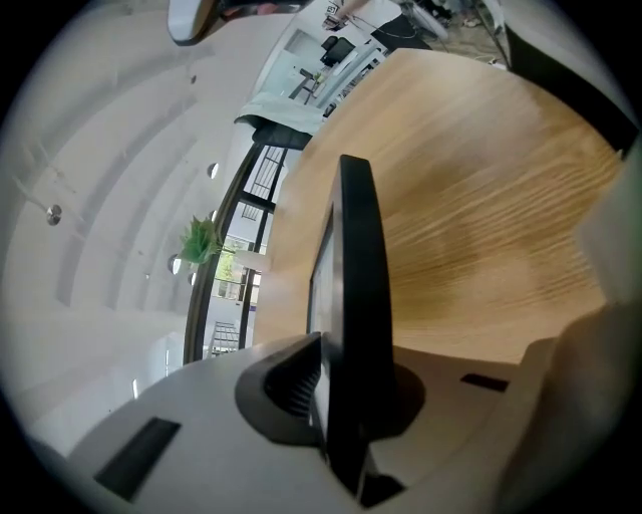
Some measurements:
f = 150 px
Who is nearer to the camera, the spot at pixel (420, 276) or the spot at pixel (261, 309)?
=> the spot at pixel (420, 276)
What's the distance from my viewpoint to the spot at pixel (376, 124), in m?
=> 0.212 m
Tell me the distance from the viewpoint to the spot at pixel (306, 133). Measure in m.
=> 0.732 m
